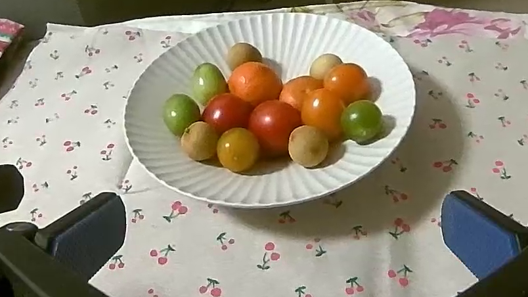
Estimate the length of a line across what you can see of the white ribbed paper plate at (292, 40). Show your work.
Actual span ≈ 20.8 cm
Edges: (130, 149), (410, 73)
Span in pixels = √((410 − 130)² + (149 − 73)²) = 290 px
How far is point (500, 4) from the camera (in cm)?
117.4
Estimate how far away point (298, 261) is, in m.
0.286
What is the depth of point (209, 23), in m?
0.516
